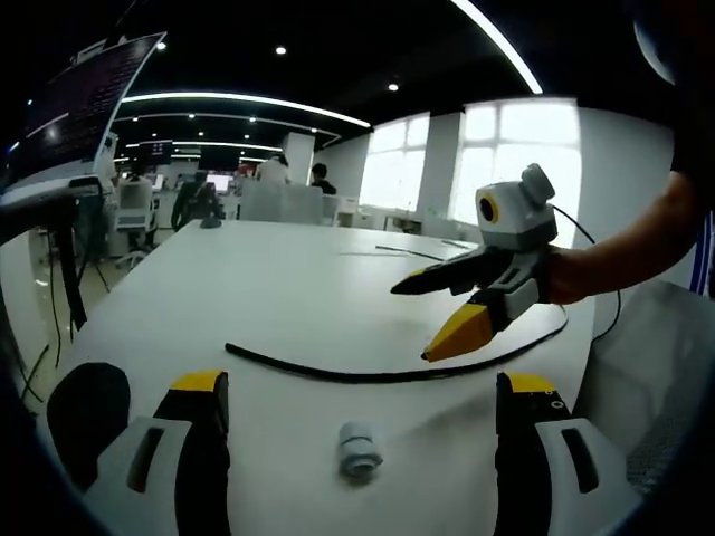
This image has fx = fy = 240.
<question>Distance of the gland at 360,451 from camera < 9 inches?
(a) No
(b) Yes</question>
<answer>b</answer>
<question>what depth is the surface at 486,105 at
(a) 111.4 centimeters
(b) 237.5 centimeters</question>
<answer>b</answer>
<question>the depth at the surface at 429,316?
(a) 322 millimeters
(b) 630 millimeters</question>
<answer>a</answer>
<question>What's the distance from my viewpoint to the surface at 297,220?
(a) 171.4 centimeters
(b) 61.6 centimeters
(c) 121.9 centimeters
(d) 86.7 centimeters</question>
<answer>c</answer>
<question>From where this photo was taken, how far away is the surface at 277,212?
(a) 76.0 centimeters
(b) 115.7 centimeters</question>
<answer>b</answer>
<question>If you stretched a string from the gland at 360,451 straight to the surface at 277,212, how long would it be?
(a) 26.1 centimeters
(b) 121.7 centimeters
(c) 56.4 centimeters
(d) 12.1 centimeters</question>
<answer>b</answer>
